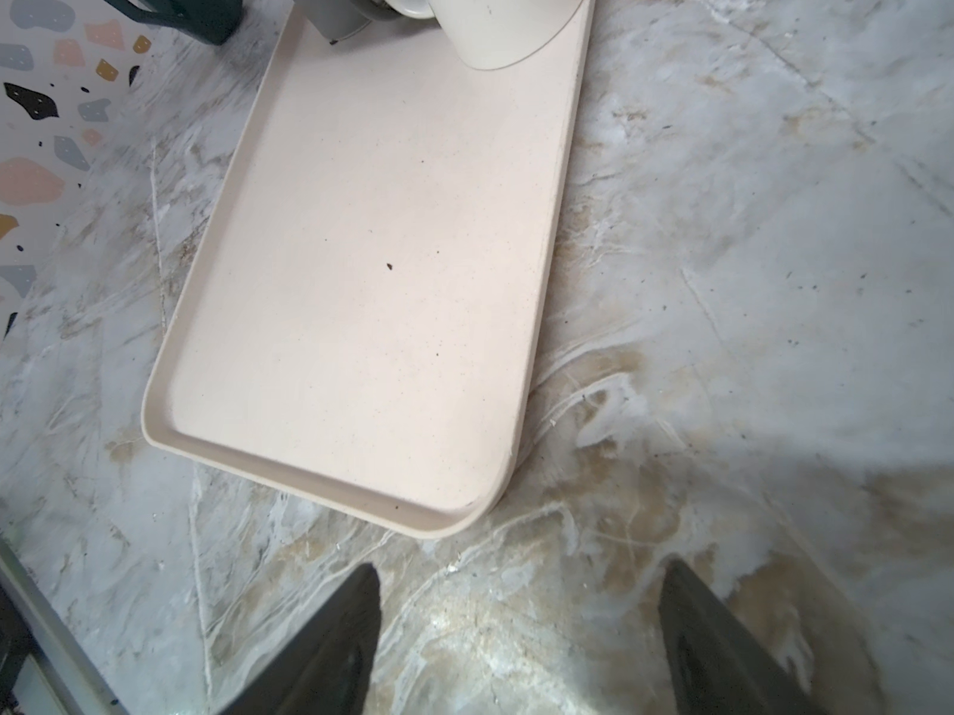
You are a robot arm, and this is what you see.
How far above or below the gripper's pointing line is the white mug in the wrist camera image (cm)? Around 13 centimetres up, I think.
